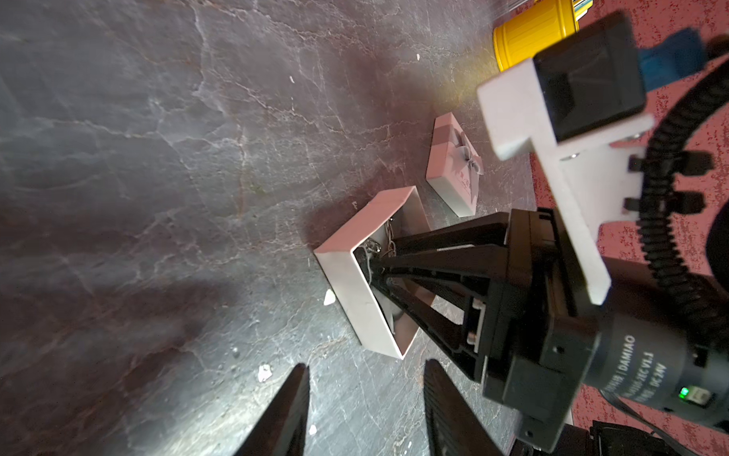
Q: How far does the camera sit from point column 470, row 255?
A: About 5.1 in.
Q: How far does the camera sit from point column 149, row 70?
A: About 4.2 in.
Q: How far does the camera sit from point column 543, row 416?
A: About 4.1 in.
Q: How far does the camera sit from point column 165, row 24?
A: About 4.4 in.
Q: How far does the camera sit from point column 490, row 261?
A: About 4.7 in.
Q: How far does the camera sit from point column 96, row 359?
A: About 3.5 in.
